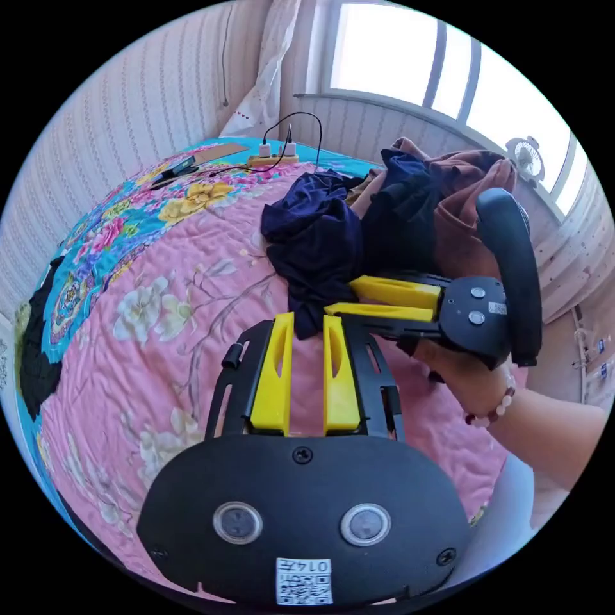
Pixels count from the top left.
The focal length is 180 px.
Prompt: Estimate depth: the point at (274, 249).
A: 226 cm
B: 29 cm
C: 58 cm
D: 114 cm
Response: B

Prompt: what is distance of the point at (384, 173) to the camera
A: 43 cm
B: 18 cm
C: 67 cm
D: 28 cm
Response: D

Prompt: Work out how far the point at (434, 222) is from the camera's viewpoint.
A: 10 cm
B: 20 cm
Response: B

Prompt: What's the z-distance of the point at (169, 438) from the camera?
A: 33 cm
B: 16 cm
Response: B

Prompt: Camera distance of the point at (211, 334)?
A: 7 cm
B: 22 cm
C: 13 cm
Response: B

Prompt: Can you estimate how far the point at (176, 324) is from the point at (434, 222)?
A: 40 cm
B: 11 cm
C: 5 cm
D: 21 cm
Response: A

